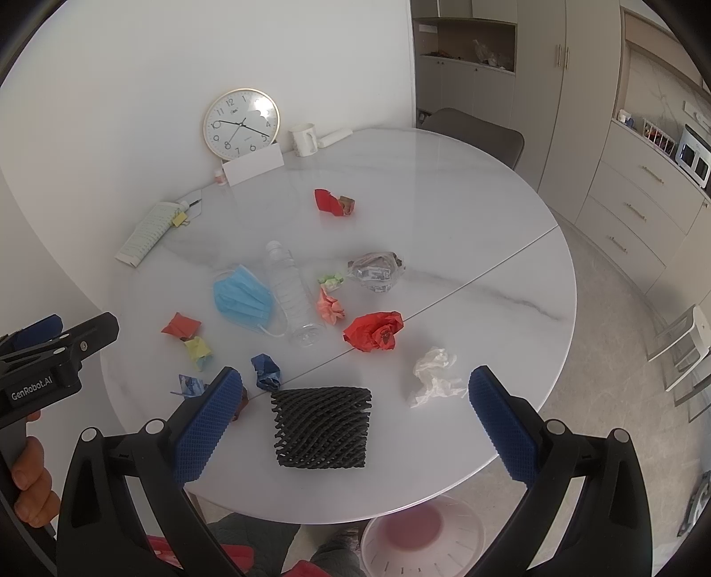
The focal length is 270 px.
the surface at 489,117 depth (from camera): 66 inches
farther object (the surface at 318,421 | the surface at 205,185): The surface at 205,185
the surface at 350,62/the surface at 426,438 closer to camera: The surface at 426,438
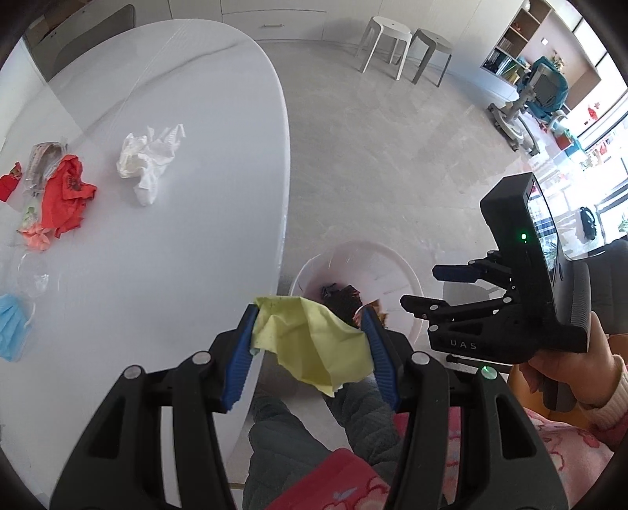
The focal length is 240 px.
the surface at 187,221 depth (from camera): 7 inches
farther object (the surface at 267,65 | the surface at 444,128): The surface at 444,128
the surface at 366,61/the surface at 413,326 closer to camera: The surface at 413,326
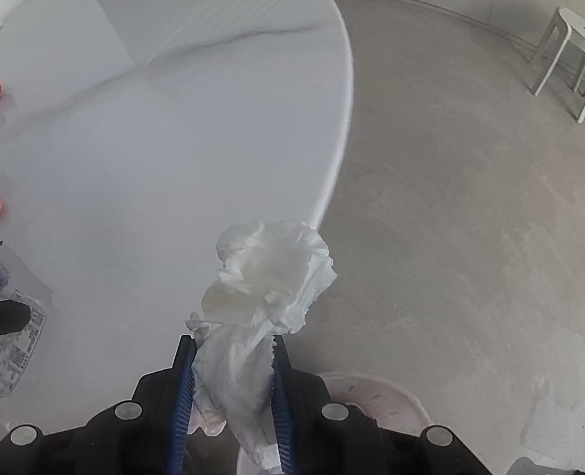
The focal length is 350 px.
the surface at 500,182 depth (from camera): 41 inches
farther object (the surface at 449,23 | the surface at 518,268): The surface at 449,23
the surface at 383,113/the surface at 249,265 closer to camera: The surface at 249,265
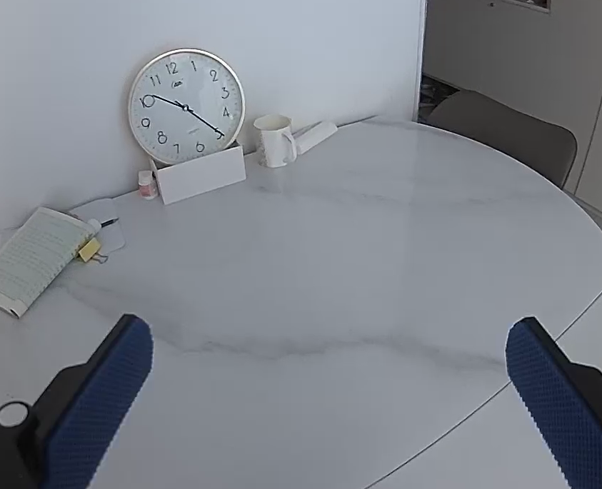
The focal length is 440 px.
the surface at 110,486 depth (from camera): 17 inches
farther object (the surface at 56,255 | the surface at 453,53): The surface at 453,53
the surface at 461,147/the surface at 165,101 closer to camera: The surface at 165,101
